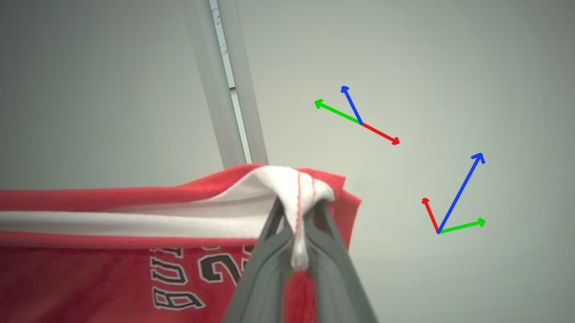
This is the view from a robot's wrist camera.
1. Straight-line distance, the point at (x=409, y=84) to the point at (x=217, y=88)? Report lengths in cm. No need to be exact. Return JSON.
{"answer_cm": 23}
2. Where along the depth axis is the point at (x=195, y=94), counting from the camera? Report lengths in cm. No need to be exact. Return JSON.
{"answer_cm": 38}
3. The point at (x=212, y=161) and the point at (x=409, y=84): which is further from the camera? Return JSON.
{"answer": "point at (x=212, y=161)"}
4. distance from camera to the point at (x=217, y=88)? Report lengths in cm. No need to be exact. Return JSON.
{"answer_cm": 37}
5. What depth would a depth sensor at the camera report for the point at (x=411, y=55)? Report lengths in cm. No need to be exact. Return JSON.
{"answer_cm": 32}
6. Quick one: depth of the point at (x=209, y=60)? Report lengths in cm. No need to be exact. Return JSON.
{"answer_cm": 37}
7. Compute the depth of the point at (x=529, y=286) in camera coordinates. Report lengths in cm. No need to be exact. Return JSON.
{"answer_cm": 36}
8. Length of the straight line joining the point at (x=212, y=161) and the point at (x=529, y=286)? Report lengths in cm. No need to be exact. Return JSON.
{"answer_cm": 47}
